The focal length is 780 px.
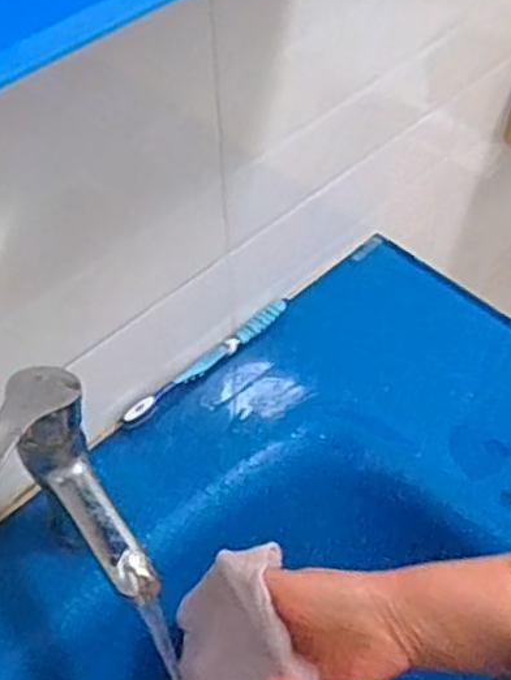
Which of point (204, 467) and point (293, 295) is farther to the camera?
point (293, 295)

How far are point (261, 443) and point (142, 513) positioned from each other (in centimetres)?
11.6

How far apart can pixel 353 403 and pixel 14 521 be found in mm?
295

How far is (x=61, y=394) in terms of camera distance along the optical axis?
0.452 meters

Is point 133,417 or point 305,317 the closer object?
point 133,417

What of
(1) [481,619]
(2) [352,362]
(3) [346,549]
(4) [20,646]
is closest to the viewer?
(1) [481,619]

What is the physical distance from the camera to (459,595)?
1.433ft

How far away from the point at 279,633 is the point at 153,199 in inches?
11.85

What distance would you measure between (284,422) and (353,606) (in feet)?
0.740

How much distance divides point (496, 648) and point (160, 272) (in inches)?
13.44

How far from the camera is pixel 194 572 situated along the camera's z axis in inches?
23.17

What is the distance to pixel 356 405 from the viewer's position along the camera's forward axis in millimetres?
672

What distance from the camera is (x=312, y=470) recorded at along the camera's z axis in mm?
645

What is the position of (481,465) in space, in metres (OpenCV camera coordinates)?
(0.182, 0.102, 0.638)

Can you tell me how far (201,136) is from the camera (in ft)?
1.737

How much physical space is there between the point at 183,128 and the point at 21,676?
402 millimetres

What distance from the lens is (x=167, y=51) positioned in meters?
0.460

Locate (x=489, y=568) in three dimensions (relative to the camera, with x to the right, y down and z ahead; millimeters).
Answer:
(131, 129, 443)

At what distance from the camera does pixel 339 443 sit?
65.7cm

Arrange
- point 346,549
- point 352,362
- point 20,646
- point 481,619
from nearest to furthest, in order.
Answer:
point 481,619 < point 20,646 < point 346,549 < point 352,362

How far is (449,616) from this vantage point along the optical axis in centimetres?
43.3

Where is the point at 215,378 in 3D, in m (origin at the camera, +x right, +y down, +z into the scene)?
(-0.035, 0.033, 0.674)
